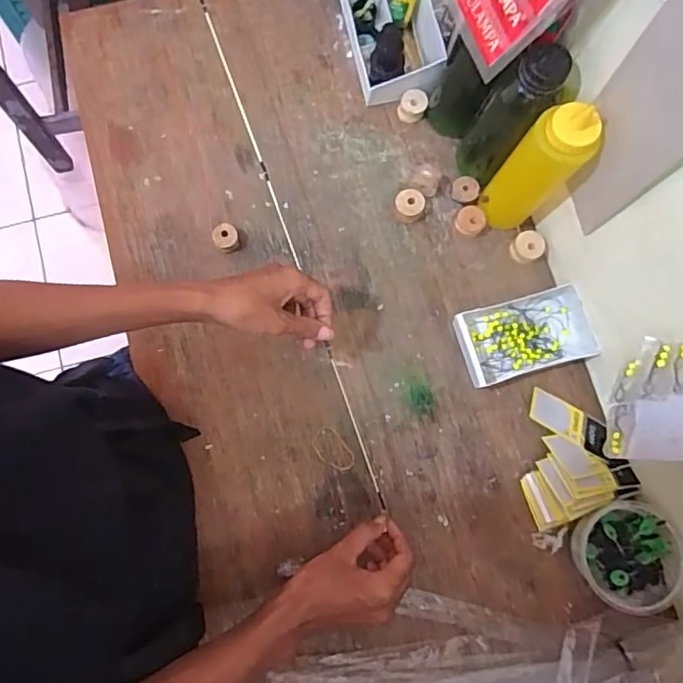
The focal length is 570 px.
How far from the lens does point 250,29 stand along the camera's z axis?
2.356 ft

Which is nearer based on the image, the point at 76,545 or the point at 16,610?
the point at 16,610

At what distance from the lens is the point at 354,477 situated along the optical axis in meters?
0.633

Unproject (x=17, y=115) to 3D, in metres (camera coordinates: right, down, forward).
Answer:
(-0.585, -0.409, 0.969)

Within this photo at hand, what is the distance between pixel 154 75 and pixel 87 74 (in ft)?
0.273

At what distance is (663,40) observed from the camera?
0.440 m

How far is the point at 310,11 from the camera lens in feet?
2.414

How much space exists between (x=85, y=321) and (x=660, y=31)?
0.485m

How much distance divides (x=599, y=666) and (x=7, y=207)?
147.8 centimetres

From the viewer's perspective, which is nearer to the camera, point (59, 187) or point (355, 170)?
point (355, 170)

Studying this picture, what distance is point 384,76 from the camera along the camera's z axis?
2.212 ft

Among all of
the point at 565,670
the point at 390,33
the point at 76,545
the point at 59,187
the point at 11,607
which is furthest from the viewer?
the point at 59,187

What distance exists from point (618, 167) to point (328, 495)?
1.394 ft

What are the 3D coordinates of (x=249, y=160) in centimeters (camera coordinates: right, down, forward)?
(-11.3, -22.1, 68.5)

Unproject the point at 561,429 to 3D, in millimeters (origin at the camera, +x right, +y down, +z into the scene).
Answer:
(231, 93, 639)

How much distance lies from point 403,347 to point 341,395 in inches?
3.58

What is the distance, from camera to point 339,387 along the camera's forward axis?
0.642m

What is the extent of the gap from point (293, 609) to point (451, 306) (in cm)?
36.7

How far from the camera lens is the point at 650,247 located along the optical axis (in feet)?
1.802

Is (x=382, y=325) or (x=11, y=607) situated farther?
(x=382, y=325)

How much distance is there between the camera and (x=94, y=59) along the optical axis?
687 millimetres

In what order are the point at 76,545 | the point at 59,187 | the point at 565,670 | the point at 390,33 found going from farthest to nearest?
the point at 59,187 > the point at 390,33 > the point at 565,670 > the point at 76,545

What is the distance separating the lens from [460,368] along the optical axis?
661 millimetres
